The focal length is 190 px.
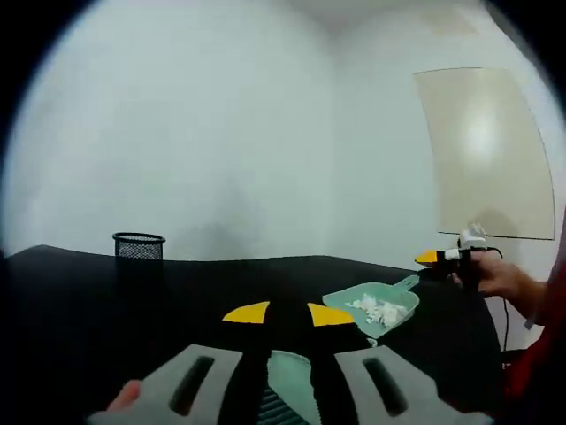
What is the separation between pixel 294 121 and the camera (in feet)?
2.420

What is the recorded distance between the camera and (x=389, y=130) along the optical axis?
2.155 feet

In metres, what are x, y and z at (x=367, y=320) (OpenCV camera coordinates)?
(0.117, 0.149, 0.226)

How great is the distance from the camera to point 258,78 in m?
0.603

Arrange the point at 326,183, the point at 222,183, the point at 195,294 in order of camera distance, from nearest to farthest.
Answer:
the point at 195,294
the point at 222,183
the point at 326,183

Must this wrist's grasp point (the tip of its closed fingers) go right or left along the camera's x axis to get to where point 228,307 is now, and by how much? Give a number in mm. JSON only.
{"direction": "left", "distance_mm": 86}

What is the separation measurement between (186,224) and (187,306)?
0.323m

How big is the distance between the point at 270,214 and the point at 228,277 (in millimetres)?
329

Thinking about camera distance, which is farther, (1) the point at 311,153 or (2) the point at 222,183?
(1) the point at 311,153

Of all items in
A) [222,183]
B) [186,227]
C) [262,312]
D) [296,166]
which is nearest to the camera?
[262,312]

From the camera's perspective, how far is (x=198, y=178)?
0.505 meters

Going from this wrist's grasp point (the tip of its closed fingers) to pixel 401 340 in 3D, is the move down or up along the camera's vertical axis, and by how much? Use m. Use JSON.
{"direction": "down", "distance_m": 0.102}

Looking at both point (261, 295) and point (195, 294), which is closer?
point (195, 294)

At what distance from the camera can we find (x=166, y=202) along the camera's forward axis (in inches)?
17.59

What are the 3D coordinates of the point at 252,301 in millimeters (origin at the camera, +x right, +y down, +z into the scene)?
(-58, 138, 285)

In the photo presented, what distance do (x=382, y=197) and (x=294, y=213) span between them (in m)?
0.375

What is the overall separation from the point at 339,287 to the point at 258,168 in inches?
18.40

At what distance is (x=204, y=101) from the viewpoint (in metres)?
0.484

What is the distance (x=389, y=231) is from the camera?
2.187ft

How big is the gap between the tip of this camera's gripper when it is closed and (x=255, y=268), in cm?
40.6

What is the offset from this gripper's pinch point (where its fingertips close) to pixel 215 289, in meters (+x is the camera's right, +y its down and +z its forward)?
(-0.133, 0.083, 0.192)

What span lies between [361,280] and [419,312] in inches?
8.85

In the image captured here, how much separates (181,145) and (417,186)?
820 millimetres

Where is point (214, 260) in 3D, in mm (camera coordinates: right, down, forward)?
(-231, 136, 550)

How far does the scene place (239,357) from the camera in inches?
1.99

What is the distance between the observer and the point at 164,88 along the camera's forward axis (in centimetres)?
38.1

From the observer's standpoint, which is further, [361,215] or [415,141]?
[361,215]
